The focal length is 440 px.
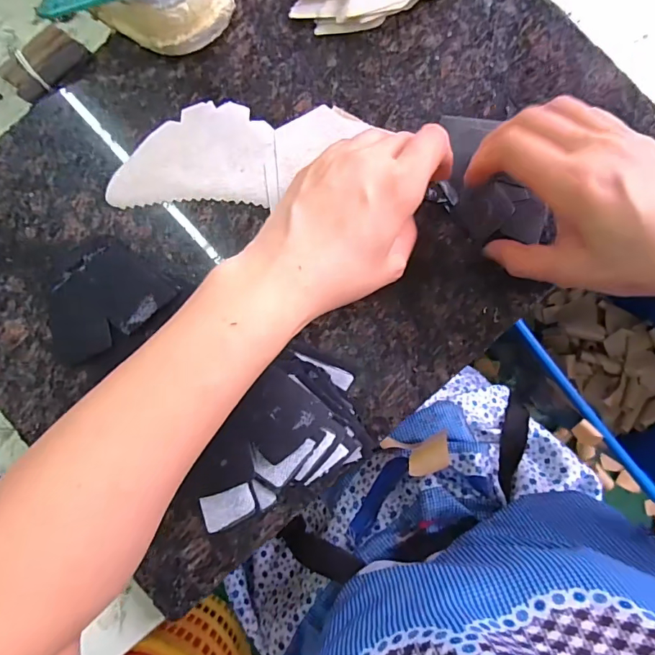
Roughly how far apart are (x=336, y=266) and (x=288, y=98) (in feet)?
0.569

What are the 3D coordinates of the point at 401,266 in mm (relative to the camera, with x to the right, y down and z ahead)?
(44, -36, 256)

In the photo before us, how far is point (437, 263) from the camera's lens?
30.8 centimetres

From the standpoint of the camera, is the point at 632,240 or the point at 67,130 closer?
the point at 632,240

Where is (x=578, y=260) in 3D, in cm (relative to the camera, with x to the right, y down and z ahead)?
(14.0, -3.7, 23.5)

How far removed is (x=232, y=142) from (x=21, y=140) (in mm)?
160

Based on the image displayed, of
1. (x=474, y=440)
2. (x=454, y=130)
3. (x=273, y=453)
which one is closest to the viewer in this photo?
(x=273, y=453)

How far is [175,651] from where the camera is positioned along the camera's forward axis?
0.890 metres

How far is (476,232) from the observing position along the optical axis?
0.998ft

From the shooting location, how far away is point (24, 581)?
0.180 metres

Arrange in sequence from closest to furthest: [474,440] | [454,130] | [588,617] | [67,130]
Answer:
[588,617]
[454,130]
[67,130]
[474,440]

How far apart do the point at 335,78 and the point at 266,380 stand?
22.3 centimetres

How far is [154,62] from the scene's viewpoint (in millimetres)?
330

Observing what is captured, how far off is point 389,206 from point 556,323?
76.5 cm

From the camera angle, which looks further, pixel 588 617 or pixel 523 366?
pixel 523 366

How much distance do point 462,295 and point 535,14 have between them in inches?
8.20

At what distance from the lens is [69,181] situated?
33.8cm

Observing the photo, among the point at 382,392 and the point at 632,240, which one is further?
the point at 382,392

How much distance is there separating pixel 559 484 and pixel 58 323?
0.424 m

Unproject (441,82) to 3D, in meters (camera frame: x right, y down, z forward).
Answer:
(0.083, -0.177, 0.309)

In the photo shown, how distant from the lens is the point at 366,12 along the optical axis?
298mm

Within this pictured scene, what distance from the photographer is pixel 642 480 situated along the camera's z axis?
606 mm

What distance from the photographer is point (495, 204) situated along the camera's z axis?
11.74 inches
